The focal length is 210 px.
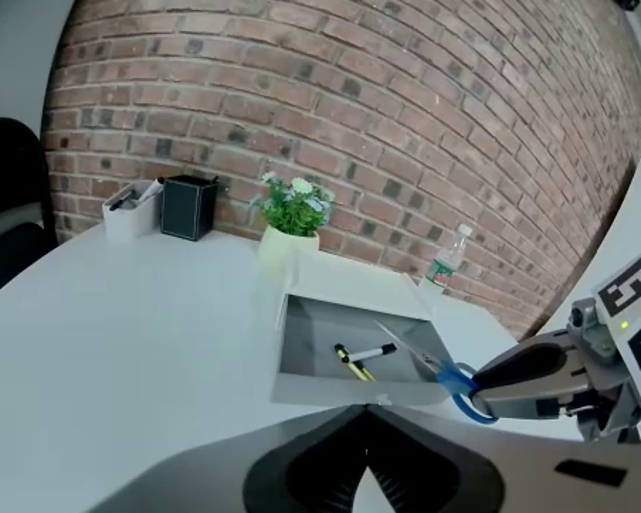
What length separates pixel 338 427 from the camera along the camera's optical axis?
0.066 meters

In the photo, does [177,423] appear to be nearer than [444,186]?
Yes

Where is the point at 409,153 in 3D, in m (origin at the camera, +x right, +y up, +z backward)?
(0.206, 0.260, -0.485)

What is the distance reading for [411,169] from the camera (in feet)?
1.645

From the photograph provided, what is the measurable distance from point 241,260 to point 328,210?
0.236 metres

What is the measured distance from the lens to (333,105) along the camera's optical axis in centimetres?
44.1

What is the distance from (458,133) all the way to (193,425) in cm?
73.3

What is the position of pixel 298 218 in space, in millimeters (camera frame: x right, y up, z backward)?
(-43, 73, -423)

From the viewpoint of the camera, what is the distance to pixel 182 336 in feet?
0.763

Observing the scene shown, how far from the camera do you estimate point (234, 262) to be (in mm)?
423

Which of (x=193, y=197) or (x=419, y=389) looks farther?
(x=193, y=197)

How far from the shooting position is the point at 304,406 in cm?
19.3

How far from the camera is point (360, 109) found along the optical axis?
44.5 centimetres

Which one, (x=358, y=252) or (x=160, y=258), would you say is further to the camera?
(x=358, y=252)

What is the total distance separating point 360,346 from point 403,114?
1.687ft

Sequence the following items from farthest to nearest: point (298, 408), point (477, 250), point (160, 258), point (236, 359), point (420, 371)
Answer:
point (477, 250) > point (160, 258) > point (420, 371) > point (236, 359) > point (298, 408)

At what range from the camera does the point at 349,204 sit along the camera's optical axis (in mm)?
535

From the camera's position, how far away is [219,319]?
277 mm

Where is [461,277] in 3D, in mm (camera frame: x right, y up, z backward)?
(487, -58, -642)

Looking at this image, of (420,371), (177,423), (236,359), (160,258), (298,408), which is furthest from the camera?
(160,258)

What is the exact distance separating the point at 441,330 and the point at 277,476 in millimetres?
489

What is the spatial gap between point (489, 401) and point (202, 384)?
273 mm

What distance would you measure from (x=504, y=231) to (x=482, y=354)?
457mm
